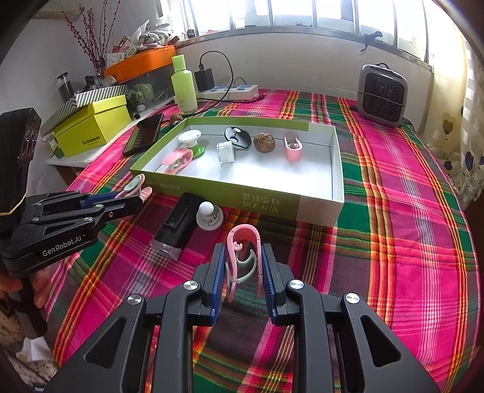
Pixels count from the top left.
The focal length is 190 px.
Before I pick it up, is the walnut at x=264, y=142 wider than 1.2 centimetres? Reply YES or NO.
YES

Give me the depth of the box at x=269, y=175.
Roughly 21.6 centimetres from the viewpoint.

Say which is more distant from the camera: the walnut at x=264, y=142 or the white knob at x=205, y=209.
I'd go with the walnut.

